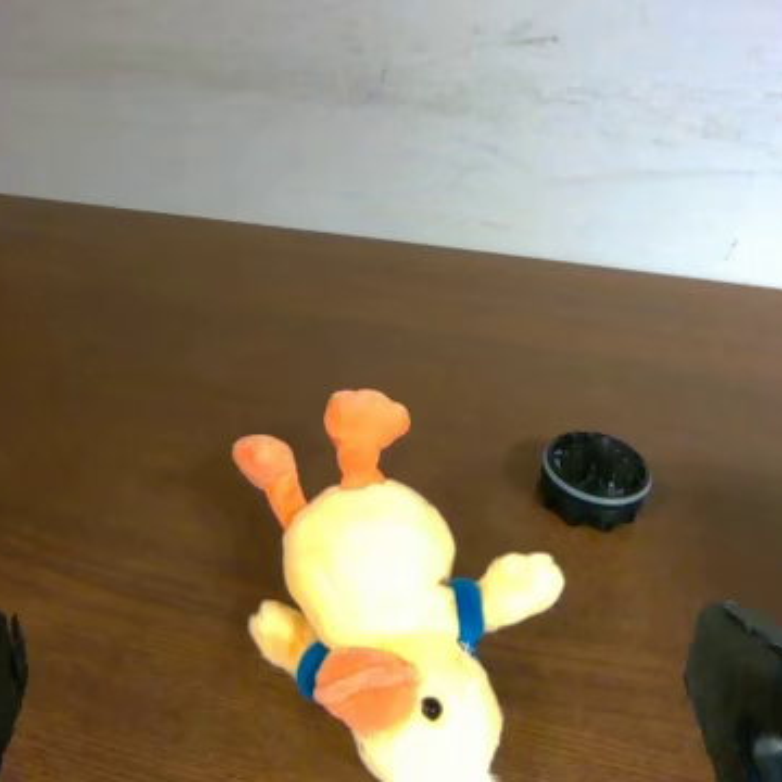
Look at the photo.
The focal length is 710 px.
If the small black round cap located at (598, 478) were put where the yellow plush duck is and the yellow plush duck where the small black round cap located at (598, 478) is, would the yellow plush duck be moving toward the camera?
No
With +z pointing forward from the camera, does the small black round cap located at (598, 478) have the lesser z coordinate compared with the yellow plush duck?
No
To make the small black round cap located at (598, 478)'s bounding box enclose the yellow plush duck as well, do you extend it on the right or left side?
Left
Suppose this photo were printed on window glass so it reads correctly from indoors. Seen from outdoors, is the small black round cap located at (598, 478) to the right or left of the yellow plush duck?
Left
